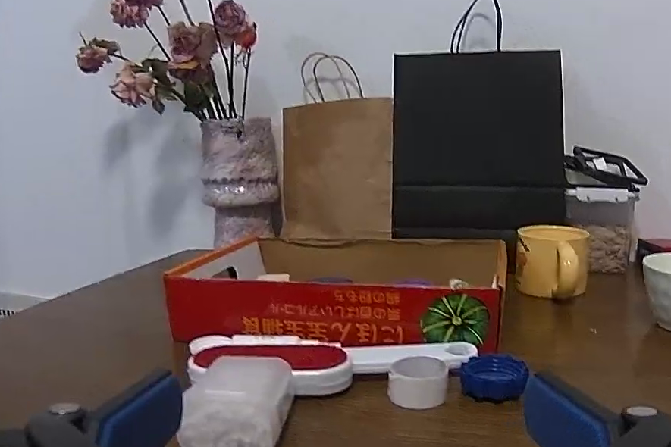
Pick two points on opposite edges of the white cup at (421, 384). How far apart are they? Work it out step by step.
Real size ≈ 4.4 cm
Edges: (387, 384), (447, 384)
Size in pixels = 447 - 387 = 60 px
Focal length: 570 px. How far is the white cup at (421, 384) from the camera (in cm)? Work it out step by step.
Depth = focal length × real size / size in pixels = 570 × 4.4 / 60 = 41.8 cm
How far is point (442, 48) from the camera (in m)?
0.880
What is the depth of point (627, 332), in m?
0.527
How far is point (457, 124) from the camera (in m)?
0.794
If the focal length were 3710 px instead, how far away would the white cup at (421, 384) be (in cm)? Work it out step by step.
Depth = focal length × real size / size in pixels = 3710 × 4.4 / 60 = 272.1 cm
